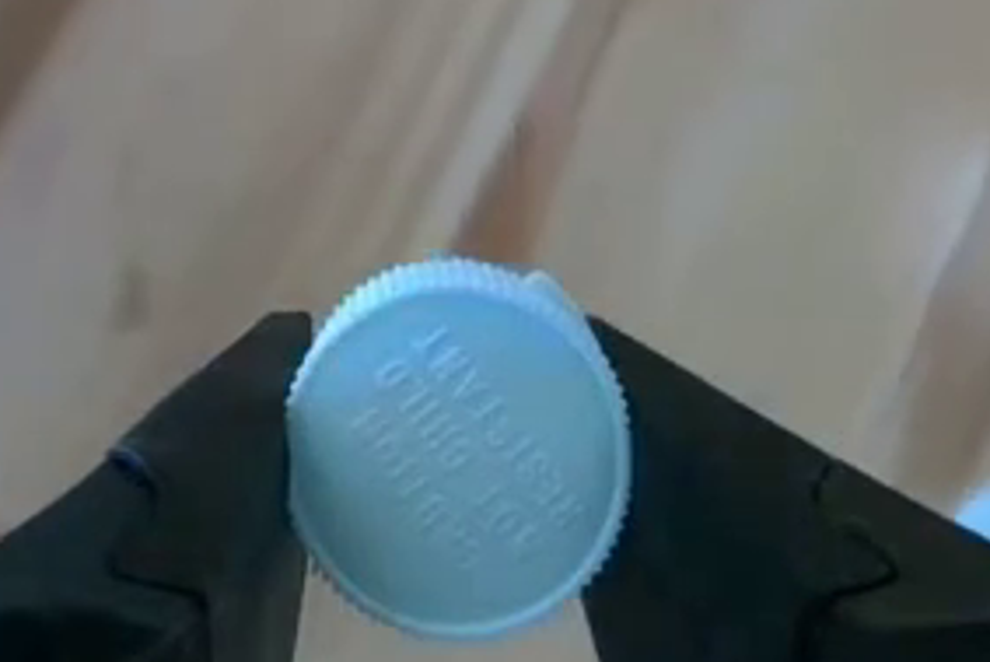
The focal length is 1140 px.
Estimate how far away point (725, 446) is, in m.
0.076
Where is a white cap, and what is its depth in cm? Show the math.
Location: (453, 408)
Opposite edges: (458, 260), (458, 635)
Apparent size = 635 − 260 = 375 px
Physical size ≈ 2.8 cm
Depth = focal length × physical size ÷ apparent size = 1140 × 2.8 ÷ 375 = 8.5 cm
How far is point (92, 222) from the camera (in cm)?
22.3
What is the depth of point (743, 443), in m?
0.077
